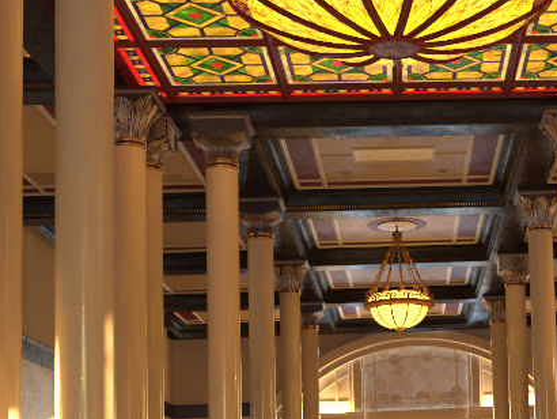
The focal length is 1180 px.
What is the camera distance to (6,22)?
9.11 m

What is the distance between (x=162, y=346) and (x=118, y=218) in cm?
155

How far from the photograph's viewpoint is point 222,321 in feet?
43.4

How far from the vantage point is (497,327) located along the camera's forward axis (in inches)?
961

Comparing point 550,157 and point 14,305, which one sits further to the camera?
point 550,157

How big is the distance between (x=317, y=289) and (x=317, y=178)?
6.71m

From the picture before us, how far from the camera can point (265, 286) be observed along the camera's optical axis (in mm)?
16824

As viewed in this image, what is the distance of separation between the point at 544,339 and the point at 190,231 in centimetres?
668

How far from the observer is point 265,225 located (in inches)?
670

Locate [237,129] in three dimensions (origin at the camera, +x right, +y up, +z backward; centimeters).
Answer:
(-43, 85, -1365)

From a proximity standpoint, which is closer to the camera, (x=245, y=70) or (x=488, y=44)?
(x=488, y=44)

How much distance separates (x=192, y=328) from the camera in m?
29.2

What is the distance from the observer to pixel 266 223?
1705cm

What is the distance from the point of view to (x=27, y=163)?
16691mm

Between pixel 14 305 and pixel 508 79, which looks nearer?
pixel 14 305

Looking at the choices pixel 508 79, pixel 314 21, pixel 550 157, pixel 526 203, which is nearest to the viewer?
pixel 314 21

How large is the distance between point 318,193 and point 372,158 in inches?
66.3

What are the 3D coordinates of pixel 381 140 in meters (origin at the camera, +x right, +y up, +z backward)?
(1.31, 0.88, -15.59)

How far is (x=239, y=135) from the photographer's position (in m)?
13.7

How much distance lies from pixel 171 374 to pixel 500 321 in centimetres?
895

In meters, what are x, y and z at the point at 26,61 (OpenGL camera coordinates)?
(-2.48, 1.43, -13.11)

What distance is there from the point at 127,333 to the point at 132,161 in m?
1.80

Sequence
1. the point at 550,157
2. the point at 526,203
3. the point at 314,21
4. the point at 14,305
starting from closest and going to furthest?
1. the point at 14,305
2. the point at 314,21
3. the point at 550,157
4. the point at 526,203
